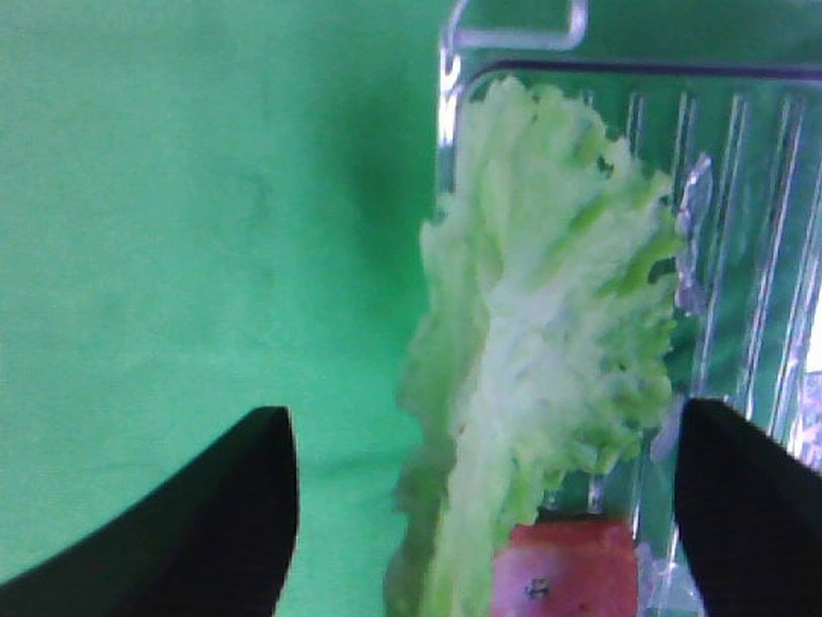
How far in front of the end effector tip, along its axis, is the lettuce? In inches, please. Round it.
2 inches
Identify whether the lettuce is left or right of the gripper in the image.
Right
